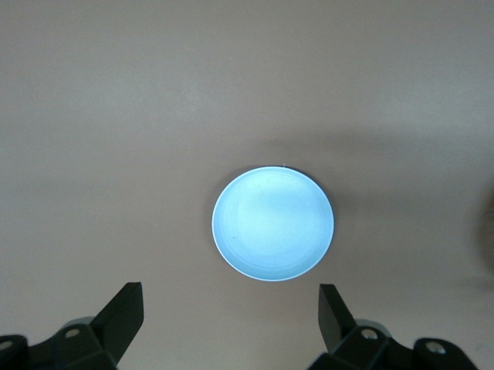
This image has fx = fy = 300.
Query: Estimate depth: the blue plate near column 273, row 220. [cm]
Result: 50.9
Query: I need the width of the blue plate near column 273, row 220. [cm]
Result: 19.9
